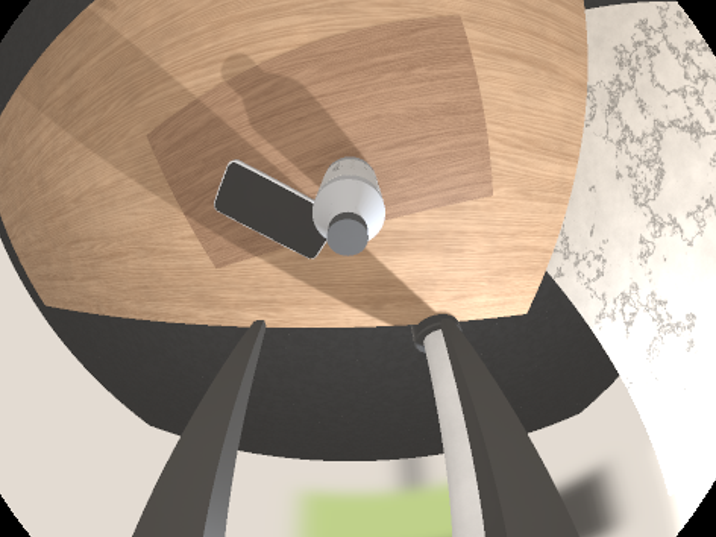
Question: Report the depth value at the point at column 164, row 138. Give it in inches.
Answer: 9.8 in

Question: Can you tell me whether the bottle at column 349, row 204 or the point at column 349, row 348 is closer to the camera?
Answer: the bottle at column 349, row 204

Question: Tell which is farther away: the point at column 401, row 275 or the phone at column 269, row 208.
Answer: the point at column 401, row 275

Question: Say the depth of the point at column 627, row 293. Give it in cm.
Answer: 30.1 cm

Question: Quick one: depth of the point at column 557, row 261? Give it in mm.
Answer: 528 mm

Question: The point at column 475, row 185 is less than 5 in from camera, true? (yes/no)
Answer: no

